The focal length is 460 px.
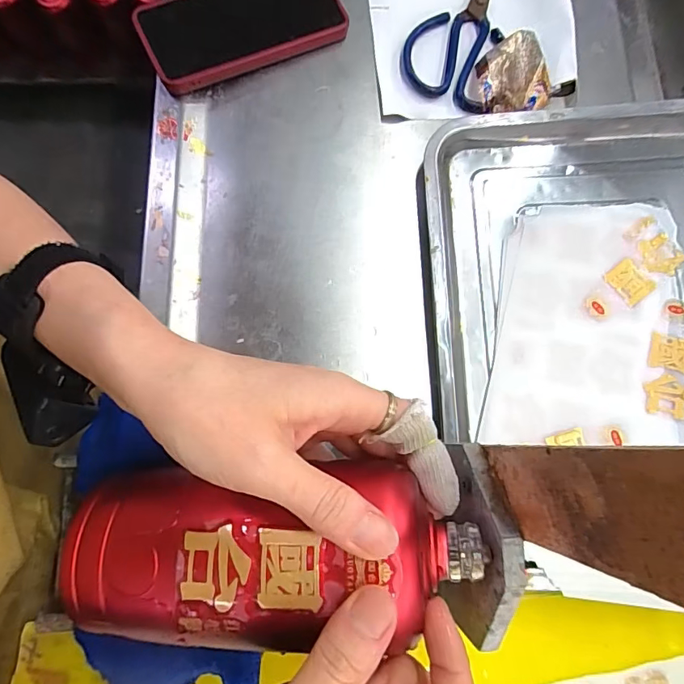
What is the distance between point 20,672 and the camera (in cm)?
28.0

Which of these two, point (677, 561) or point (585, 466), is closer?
point (677, 561)

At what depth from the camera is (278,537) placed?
0.622 feet

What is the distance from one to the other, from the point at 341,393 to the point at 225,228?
214mm

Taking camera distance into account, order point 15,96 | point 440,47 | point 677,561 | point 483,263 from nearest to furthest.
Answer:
point 677,561
point 483,263
point 440,47
point 15,96

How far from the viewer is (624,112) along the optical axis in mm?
359

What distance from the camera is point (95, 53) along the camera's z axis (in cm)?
102.3

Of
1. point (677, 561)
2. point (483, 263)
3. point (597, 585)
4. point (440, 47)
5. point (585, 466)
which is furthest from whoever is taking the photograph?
point (440, 47)

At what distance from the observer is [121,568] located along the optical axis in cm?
20.2

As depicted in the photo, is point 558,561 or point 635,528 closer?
point 635,528

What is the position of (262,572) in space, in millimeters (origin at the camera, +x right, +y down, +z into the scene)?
(-32, 93, 186)

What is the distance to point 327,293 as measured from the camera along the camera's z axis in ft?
1.148

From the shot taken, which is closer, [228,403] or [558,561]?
[228,403]

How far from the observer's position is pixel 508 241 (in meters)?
0.361

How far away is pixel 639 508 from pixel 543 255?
0.266 metres

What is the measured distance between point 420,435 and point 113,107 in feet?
4.229

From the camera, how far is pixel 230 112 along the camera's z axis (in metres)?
0.381

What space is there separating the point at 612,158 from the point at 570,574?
0.312m

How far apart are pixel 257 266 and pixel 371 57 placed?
215 millimetres

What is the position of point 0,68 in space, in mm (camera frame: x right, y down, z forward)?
(-788, -631, 1053)

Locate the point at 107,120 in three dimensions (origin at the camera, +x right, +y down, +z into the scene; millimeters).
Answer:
(-560, -529, 1092)

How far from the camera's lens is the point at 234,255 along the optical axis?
354 millimetres

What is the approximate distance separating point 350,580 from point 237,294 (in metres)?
0.227
